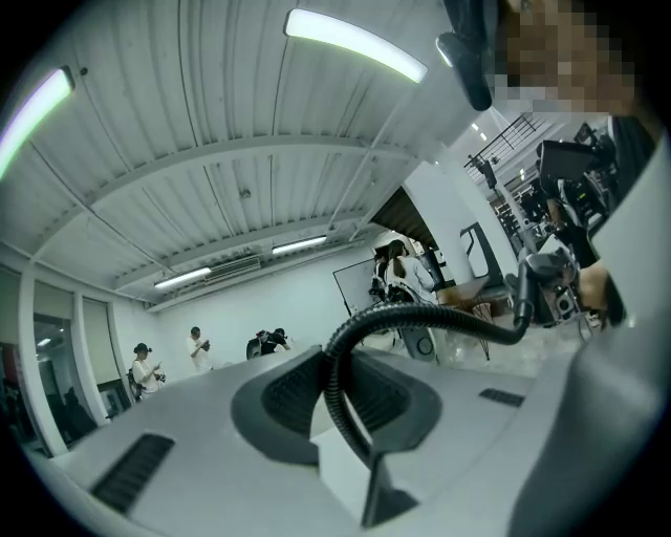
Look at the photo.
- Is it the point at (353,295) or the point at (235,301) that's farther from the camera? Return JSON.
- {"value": "point at (235,301)"}
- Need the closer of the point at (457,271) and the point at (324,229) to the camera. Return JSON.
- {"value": "point at (457,271)"}
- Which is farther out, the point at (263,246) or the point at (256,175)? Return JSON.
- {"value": "point at (263,246)"}
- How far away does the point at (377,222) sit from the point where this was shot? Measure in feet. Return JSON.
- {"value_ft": 12.6}
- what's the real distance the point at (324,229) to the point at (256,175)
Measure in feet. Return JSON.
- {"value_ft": 6.8}
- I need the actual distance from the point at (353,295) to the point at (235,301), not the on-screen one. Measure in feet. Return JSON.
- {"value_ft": 8.5}
